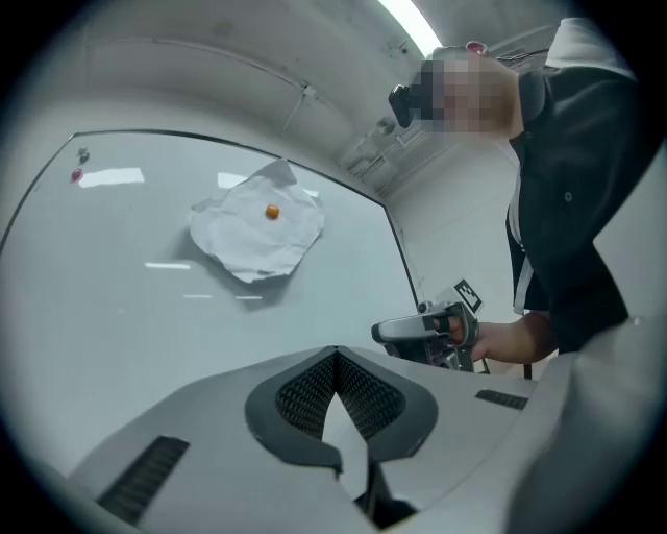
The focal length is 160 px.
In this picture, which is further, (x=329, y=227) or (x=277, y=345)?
(x=329, y=227)

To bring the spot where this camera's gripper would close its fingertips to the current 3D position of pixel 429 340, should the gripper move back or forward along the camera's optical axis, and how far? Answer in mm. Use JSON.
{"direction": "forward", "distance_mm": 76}

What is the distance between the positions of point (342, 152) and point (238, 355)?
2189mm

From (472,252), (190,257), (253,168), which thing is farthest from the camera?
(472,252)

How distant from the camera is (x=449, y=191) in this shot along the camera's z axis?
1.716 meters

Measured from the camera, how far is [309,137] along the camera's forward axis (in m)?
1.454

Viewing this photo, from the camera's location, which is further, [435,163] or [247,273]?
[435,163]

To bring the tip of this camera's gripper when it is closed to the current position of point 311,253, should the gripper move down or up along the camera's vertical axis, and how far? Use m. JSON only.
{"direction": "up", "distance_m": 0.083}

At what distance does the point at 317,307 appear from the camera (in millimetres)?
306

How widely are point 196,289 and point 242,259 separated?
8.9 centimetres

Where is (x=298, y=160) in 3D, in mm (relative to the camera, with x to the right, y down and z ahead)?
(-339, -1010, 1296)

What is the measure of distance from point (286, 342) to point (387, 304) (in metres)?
0.307

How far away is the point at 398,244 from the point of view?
62.6 centimetres

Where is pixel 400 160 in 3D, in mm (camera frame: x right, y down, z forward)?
(928, -1508, 1868)

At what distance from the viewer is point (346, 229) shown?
0.453 metres

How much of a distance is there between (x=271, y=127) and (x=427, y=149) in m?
2.051

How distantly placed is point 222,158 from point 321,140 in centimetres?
172.0

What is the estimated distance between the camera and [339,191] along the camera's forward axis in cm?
51.1

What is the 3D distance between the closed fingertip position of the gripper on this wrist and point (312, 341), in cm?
18.8

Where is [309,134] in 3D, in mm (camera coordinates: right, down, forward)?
(-282, -1471, 1420)

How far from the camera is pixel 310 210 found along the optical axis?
0.387 m

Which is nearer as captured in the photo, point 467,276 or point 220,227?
point 220,227

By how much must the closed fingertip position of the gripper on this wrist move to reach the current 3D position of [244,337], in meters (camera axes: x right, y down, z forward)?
(-0.145, 0.054, 0.099)

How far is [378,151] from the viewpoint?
5.576ft

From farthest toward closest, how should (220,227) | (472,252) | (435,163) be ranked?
1. (435,163)
2. (472,252)
3. (220,227)

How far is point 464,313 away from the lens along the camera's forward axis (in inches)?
6.84

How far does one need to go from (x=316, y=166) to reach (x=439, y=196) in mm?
1667
